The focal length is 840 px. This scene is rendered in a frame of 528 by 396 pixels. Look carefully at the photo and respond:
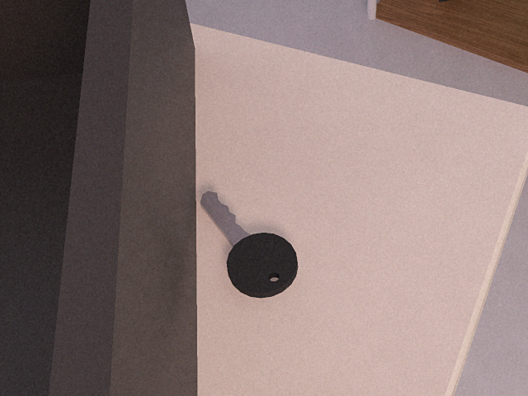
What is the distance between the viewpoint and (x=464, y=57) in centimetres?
155.8

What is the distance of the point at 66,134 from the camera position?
0.37 meters

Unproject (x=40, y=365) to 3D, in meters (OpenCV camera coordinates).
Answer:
(-0.080, 0.060, 0.300)

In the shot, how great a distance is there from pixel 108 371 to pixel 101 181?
4.9cm

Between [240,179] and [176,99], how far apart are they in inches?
2.01

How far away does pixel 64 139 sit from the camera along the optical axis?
36.4 cm

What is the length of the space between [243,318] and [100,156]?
124 millimetres

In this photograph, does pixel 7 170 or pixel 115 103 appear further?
pixel 7 170

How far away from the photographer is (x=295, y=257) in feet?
1.04

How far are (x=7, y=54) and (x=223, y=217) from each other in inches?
5.15

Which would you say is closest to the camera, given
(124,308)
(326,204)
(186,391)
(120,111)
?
(124,308)

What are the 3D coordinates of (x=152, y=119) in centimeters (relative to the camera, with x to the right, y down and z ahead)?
(-3.3, -2.3, 24.9)

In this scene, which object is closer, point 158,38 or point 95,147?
point 95,147

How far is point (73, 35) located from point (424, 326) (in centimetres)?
19.7

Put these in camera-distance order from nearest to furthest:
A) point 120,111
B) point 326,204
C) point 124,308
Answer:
point 124,308 → point 120,111 → point 326,204

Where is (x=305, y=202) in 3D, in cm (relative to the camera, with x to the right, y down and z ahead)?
(1.7, 0.2, 33.7)

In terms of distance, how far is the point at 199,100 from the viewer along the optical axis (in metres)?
0.38

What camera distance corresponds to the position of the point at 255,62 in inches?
15.23

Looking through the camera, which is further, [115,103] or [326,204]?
[326,204]

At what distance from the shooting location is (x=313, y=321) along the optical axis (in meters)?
0.30

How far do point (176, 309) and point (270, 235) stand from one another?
0.07 metres

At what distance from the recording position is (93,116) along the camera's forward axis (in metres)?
0.21

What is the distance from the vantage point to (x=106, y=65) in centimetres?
22.0
